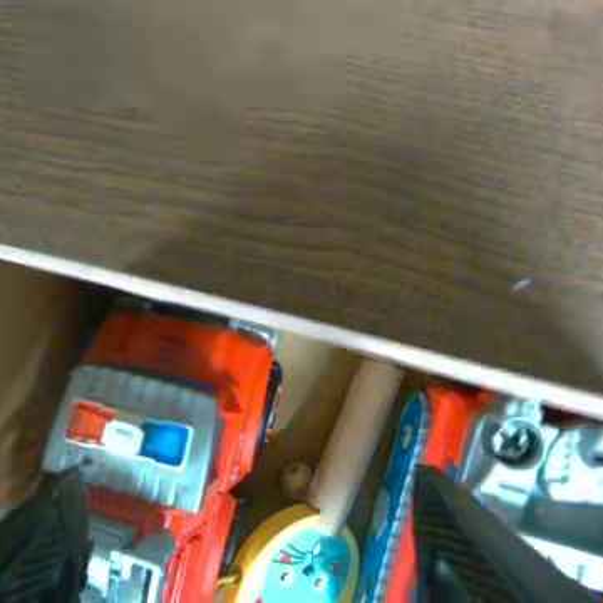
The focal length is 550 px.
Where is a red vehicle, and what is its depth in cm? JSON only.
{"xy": [159, 426], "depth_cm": 13.1}
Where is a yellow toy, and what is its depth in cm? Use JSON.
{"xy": [288, 561], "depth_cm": 16.8}
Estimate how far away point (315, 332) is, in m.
0.100
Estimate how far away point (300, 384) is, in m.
0.193
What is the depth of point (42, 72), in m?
0.212
